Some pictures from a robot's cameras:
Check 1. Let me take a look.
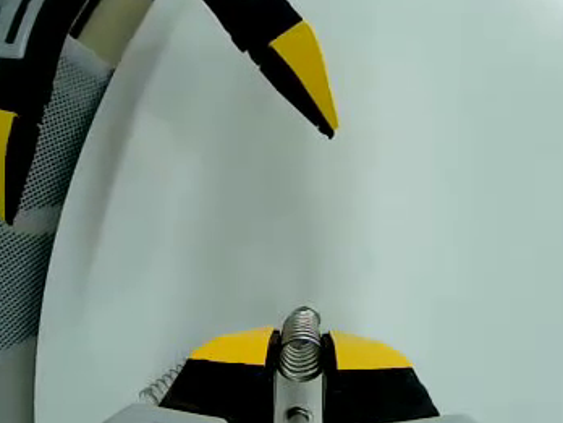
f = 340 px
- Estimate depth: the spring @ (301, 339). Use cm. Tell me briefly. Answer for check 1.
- Roughly 10.9 cm.
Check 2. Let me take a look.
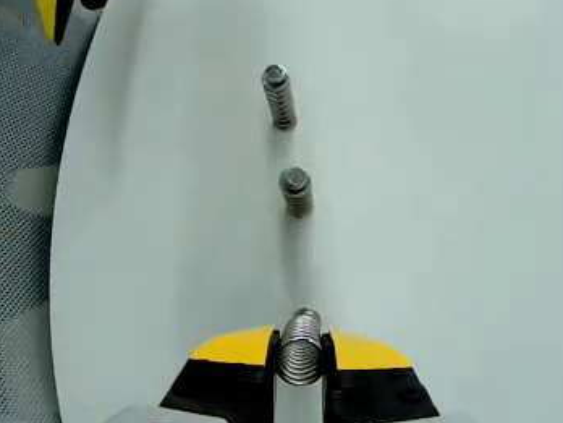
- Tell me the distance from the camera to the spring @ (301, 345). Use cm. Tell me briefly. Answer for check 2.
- About 10.6 cm from the camera.
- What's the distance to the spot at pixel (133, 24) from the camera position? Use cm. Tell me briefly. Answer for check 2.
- Looks like 27.2 cm.
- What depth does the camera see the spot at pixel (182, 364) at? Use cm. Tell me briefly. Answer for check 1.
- Maybe 19.7 cm.
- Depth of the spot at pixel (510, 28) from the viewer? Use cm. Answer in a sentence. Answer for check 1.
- It's roughly 22.8 cm from the lens.
